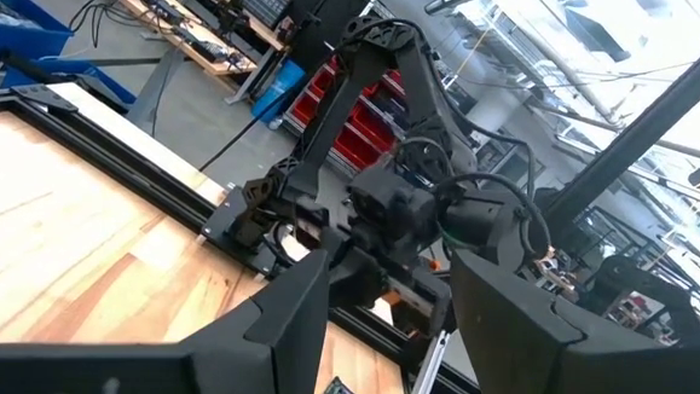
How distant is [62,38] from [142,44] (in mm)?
1375

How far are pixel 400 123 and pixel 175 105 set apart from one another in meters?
2.191

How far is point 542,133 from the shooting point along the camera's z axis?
177.31 inches

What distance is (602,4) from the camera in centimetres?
338.6

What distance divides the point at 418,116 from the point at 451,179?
4.23 inches

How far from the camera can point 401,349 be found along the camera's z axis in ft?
2.323

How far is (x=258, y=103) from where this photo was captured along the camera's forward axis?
4.245 m

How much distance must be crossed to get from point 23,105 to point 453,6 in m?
4.572

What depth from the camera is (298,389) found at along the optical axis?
0.239 feet

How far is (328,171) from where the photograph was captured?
4444mm

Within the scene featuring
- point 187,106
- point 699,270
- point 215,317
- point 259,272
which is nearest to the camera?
point 215,317

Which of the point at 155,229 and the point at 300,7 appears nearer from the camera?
the point at 155,229

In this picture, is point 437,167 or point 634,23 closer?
point 437,167

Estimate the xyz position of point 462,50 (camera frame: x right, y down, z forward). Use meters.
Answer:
(1.288, -1.683, 4.468)

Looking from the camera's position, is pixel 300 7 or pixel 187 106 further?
pixel 300 7

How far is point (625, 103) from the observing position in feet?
12.739

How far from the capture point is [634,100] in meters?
3.805

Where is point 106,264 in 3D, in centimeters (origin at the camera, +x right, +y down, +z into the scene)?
(-28.0, 7.8, 45.1)

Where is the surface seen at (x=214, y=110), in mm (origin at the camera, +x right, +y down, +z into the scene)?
(-1266, -807, 3679)

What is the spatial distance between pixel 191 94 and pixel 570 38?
370.7 centimetres

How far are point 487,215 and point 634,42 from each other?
13.780 ft

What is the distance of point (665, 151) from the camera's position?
3.827 metres

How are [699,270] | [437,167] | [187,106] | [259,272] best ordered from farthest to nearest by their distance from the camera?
[699,270] → [187,106] → [259,272] → [437,167]
